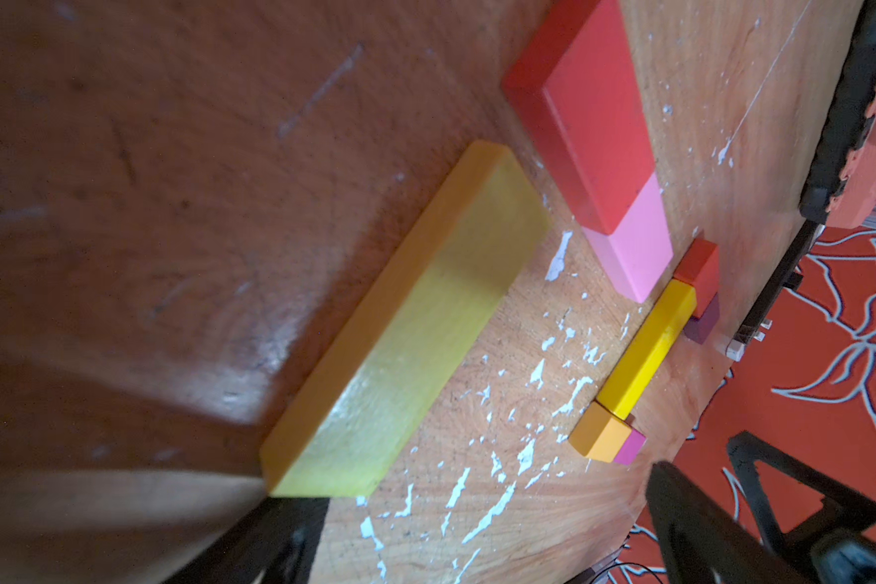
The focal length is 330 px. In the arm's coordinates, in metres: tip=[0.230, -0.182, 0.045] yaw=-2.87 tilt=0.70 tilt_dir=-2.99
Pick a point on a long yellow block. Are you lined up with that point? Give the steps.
Long yellow block: pixel (407, 330)
Where the gripper would land if lowered vertically: (427, 411)
Offset right in the image ≈ -0.009 m
Offset up in the image ≈ 0.044 m
Image right, in the arm's axes = (cos(yaw), sin(yaw)) = (cos(-2.87), sin(-2.87)) = (-0.963, -0.268)
Image up, in the arm's axes = (-sin(yaw), cos(yaw)) = (0.268, -0.963)
Move = offset right × image right + offset up × image up = -0.009 × (-0.963, -0.268) + 0.044 × (0.268, -0.963) = (0.020, -0.040) m
New position = tip + move = (0.230, -0.182) + (0.020, -0.040) = (0.250, -0.222) m
Distance to move = √(0.020² + (-0.040)²) = 0.045 m
Lined up (within 0.02 m)? 0.045 ≥ 0.02, so no
